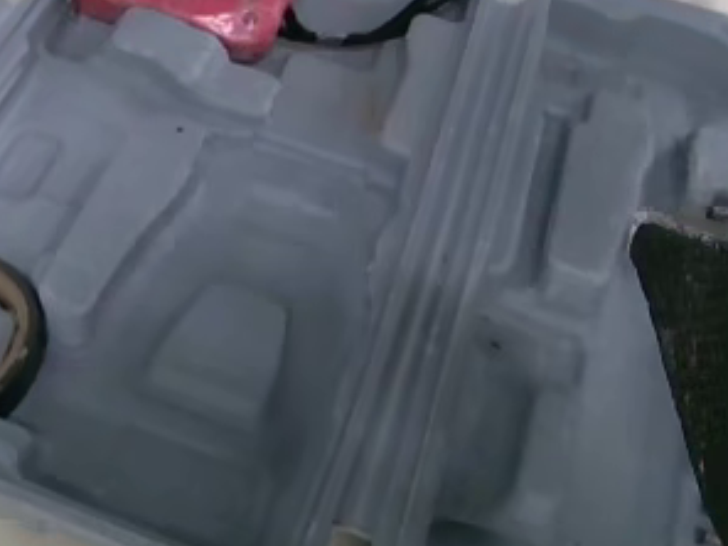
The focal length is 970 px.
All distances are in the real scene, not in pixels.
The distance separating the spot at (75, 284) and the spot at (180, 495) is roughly 2.1 in.
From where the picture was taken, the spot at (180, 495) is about 7.8 in away.
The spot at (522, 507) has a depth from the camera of 8.3 in.
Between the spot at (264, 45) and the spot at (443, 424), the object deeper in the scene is the spot at (264, 45).
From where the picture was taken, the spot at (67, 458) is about 7.8 in away.
